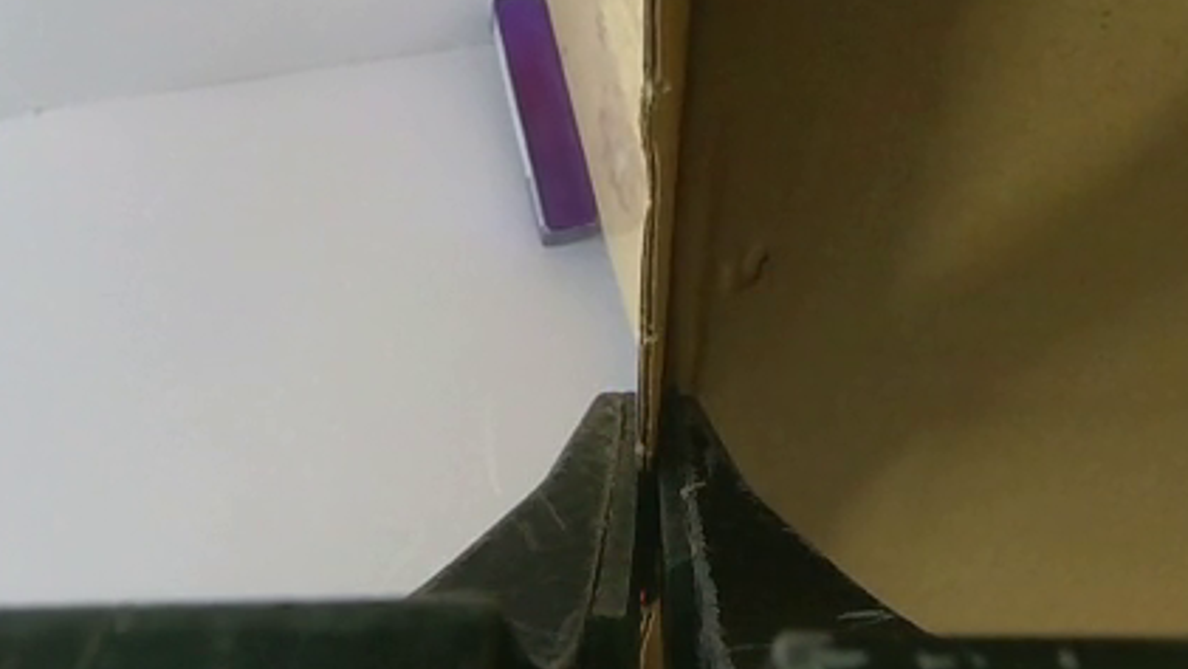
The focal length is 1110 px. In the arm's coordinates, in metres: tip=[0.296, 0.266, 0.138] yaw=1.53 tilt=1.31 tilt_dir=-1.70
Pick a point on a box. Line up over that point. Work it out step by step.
Box: pixel (1056, 80)
Where the gripper would land: (1174, 308)
Error right in the picture ≈ -0.017 m
Error up in the picture ≈ 0.031 m
Picture right, in the arm's axes = (cos(yaw), sin(yaw)) = (cos(1.53), sin(1.53)) = (0.041, 0.999)
Picture up, in the arm's axes = (-sin(yaw), cos(yaw)) = (-0.999, 0.041)
Move = error right · picture right + error up · picture up = -0.017 · (0.041, 0.999) + 0.031 · (-0.999, 0.041) = (-0.032, -0.016) m
Goal = tip + move = (0.296, 0.266) + (-0.032, -0.016) = (0.264, 0.250) m
Length of the move = √((-0.032)² + (-0.016)²) = 0.036 m
Lined up before the move (within 0.02 m)? 0.036 ≥ 0.02, so no
